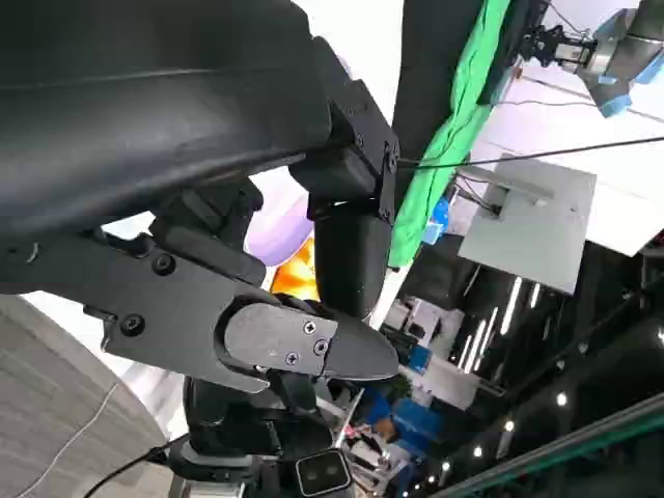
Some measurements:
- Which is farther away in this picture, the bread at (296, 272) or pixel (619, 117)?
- Pixel (619, 117)
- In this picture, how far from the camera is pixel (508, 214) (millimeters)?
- 1281 mm
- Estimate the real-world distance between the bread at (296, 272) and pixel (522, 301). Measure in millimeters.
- 4833 mm
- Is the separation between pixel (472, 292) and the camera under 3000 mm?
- Yes
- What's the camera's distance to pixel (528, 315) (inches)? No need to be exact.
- 187 in
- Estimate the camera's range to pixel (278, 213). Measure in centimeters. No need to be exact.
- 41 cm
